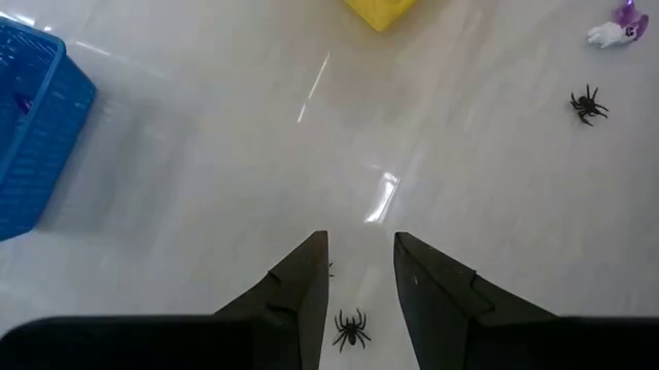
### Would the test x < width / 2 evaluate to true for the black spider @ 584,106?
no

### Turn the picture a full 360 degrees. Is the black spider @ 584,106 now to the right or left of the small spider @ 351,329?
right

